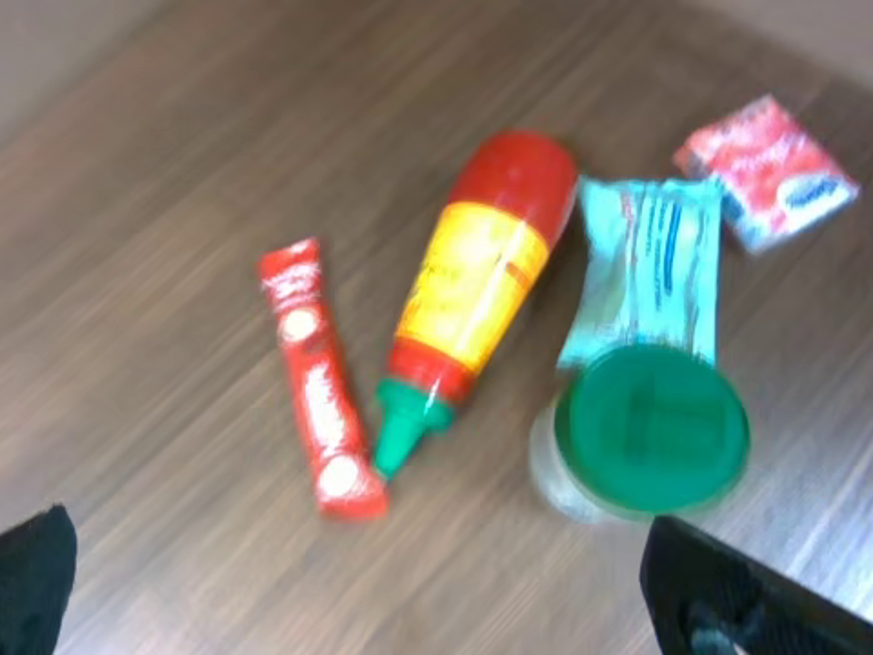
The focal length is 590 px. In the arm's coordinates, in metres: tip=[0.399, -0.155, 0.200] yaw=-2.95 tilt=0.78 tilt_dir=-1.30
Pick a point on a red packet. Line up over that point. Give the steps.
Red packet: at (350, 484)
Where the gripper would land: (394, 540)
Gap right in the image ≈ -0.020 m
Gap up in the image ≈ 0.026 m
Image right, in the arm's axes = (cos(yaw), sin(yaw)) = (cos(-2.95), sin(-2.95)) = (-0.982, -0.190)
Image up, in the arm's axes = (-sin(yaw), cos(yaw)) = (0.190, -0.982)
Move = gap right · image right + gap up · image up = -0.020 · (-0.982, -0.190) + 0.026 · (0.190, -0.982) = (0.025, -0.022) m
Goal = tip + move = (0.399, -0.155) + (0.025, -0.022) = (0.424, -0.177) m
Distance to move = √(0.025² + (-0.022)²) = 0.033 m
Lined up to begin with (within 0.02 m)? 0.033 ≥ 0.02, so no
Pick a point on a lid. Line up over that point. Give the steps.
Lid: at (652, 444)
Where the gripper would land: (394, 540)
Gap right in the image ≈ 0.092 m
Gap up in the image ≈ 0.031 m
Image right, in the arm's axes = (cos(yaw), sin(yaw)) = (cos(-2.95), sin(-2.95)) = (-0.982, -0.190)
Image up, in the arm's axes = (-sin(yaw), cos(yaw)) = (0.190, -0.982)
Move = gap right · image right + gap up · image up = 0.092 · (-0.982, -0.190) + 0.031 · (0.190, -0.982) = (-0.084, -0.048) m
Goal = tip + move = (0.399, -0.155) + (-0.084, -0.048) = (0.315, -0.203) m
Distance to move = √((-0.084)² + (-0.048)²) = 0.097 m
Lined up to begin with (within 0.02 m)? 0.097 ≥ 0.02, so no
